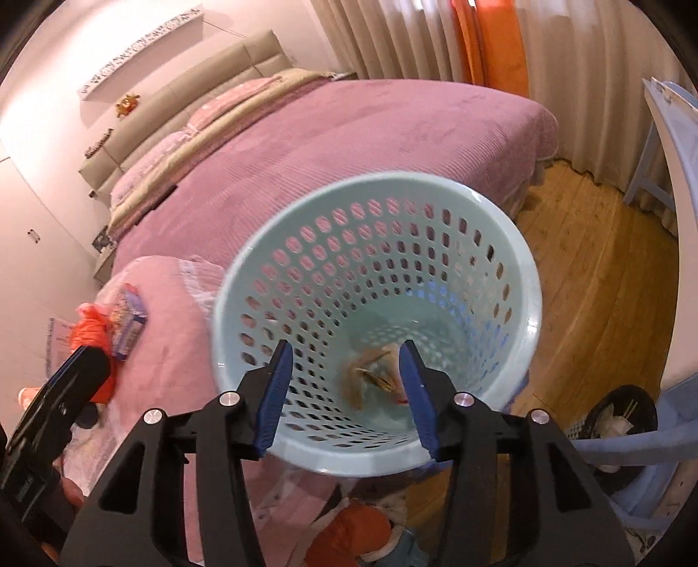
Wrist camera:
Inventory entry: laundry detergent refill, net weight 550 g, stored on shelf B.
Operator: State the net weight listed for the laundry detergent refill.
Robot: The listed net weight is 550 g.
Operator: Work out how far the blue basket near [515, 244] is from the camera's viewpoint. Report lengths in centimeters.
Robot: Its depth is about 16.9 centimetres.
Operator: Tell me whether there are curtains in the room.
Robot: Yes, there are.
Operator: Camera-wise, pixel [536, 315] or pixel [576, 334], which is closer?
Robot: pixel [536, 315]
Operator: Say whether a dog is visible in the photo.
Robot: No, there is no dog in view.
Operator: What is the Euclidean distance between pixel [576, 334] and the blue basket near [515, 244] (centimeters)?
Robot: Approximately 83.0 centimetres.
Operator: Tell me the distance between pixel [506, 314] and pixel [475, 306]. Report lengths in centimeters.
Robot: Approximately 8.6 centimetres.
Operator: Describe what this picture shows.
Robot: A black gripper with blue fingertips is positioned in front of a pale blue plastic basket with holes, in a bedroom with a pink-covered bed and a wooden floor.
